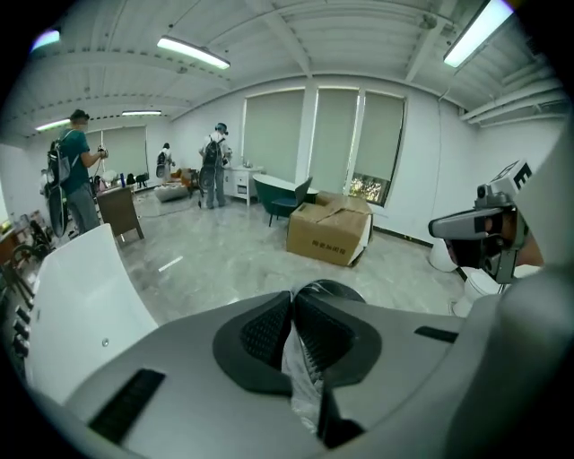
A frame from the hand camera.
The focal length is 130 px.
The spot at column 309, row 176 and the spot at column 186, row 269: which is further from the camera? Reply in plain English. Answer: The spot at column 309, row 176, it's more distant.
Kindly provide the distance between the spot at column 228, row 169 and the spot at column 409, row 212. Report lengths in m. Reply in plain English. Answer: Somewhere around 3.86 meters.
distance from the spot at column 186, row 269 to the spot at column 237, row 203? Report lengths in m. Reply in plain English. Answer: Estimated: 2.06 meters.
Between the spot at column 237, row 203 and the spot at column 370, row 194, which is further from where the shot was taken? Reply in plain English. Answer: The spot at column 237, row 203 lies farther out.
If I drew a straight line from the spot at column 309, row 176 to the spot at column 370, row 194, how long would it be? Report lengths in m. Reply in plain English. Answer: About 1.35 meters, straight-line.
